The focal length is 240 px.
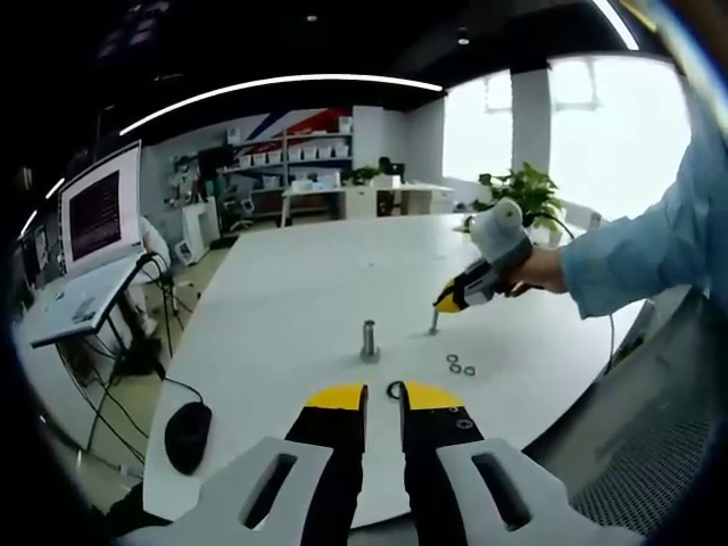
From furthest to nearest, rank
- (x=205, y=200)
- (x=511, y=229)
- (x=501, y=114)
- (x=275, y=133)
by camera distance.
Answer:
(x=275, y=133), (x=205, y=200), (x=501, y=114), (x=511, y=229)

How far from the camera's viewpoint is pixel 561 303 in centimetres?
49.8

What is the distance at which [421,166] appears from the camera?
16.129ft

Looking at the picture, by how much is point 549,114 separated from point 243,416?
3.299m

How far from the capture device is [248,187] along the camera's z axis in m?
4.407

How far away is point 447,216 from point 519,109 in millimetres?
2400

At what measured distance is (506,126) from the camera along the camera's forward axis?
98.35 inches

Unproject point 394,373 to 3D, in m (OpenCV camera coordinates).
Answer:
(0.023, 0.141, 0.337)

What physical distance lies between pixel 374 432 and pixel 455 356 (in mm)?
185

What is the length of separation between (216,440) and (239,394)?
0.087 meters

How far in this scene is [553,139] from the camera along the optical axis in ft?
6.010

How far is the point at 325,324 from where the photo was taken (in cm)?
44.3

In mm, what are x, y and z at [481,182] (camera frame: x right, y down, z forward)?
(459, -424, 944)

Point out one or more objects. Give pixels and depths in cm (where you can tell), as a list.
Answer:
- lit monitor [100,211]
- dark ring [394,390]
- potted plant [526,191]: 81.7 cm
- short grey threaded stud [435,322]: 41.4 cm

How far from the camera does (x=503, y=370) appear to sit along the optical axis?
0.329 meters

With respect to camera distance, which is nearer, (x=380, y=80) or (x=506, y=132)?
(x=506, y=132)

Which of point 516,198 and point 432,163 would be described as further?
point 432,163

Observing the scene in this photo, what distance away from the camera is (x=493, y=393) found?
29.1cm
